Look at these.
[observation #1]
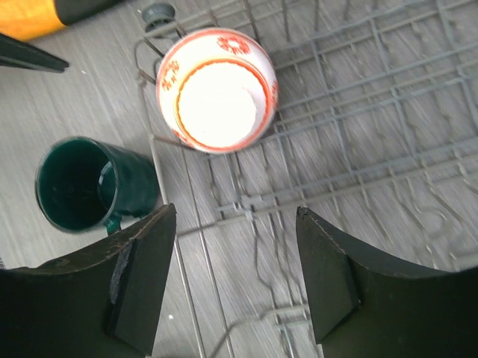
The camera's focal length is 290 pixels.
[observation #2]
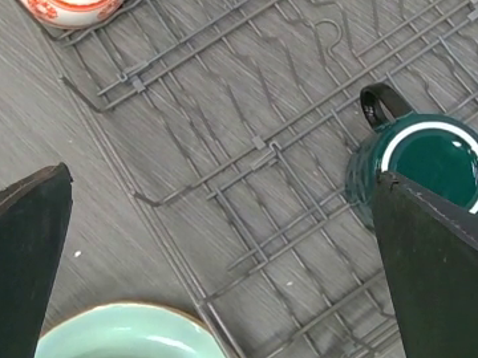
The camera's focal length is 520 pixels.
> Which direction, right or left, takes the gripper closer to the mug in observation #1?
Left
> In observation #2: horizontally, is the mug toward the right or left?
Right
